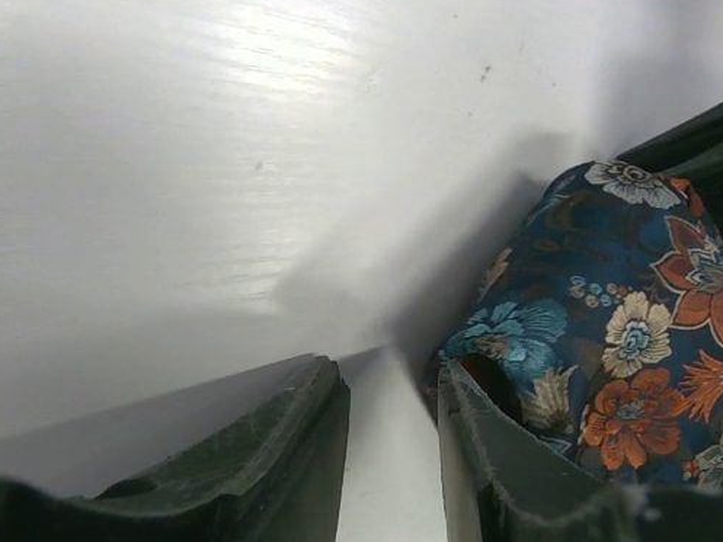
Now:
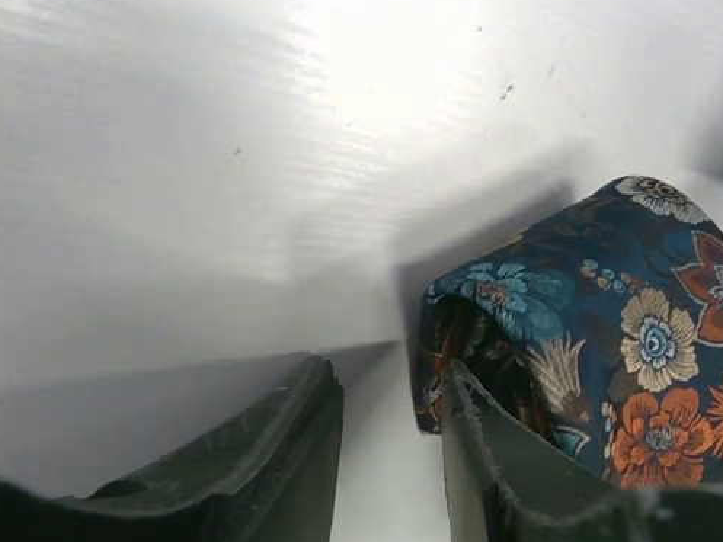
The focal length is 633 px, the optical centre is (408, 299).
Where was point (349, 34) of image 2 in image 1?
[339, 39]
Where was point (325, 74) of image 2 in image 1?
[322, 82]
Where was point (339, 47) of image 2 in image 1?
[332, 53]
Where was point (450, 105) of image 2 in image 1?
[437, 95]
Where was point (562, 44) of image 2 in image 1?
[528, 19]
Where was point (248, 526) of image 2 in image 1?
on the gripper
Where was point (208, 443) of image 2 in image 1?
on the gripper
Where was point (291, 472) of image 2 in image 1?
on the gripper
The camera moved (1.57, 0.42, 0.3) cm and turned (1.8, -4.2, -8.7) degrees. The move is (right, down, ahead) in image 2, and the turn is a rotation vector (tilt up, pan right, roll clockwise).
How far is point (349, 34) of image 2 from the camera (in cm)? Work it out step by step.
In image 1: (339, 39)
Lens distortion: small
Corrected for the turn = (339, 39) rotated by (-1.8, 4.2, 8.7) degrees = (424, 59)
Shift in x = 424 - 349 = 75 px
Pixels from centre = 424 - 408 = 16 px
Depth = (focal length * move right - pixels from centre * move ahead) / shift = (633 * 1.57 - 16 * 0.3) / 75 = (993.81 - 4.8) / 75 = 989.01 / 75 = 13.2 cm
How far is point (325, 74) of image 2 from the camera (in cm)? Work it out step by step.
In image 1: (322, 82)
Lens distortion: small
Corrected for the turn = (322, 82) rotated by (-1.8, 4.2, 8.7) degrees = (401, 98)
Shift in x = 401 - 325 = 76 px
Pixels from centre = 401 - 408 = -7 px
Depth = (focal length * move right - pixels from centre * move ahead) / shift = (633 * 1.57 - (-7) * 0.3) / 76 = (993.81 - (-2.1)) / 76 = 995.91 / 76 = 13.1 cm
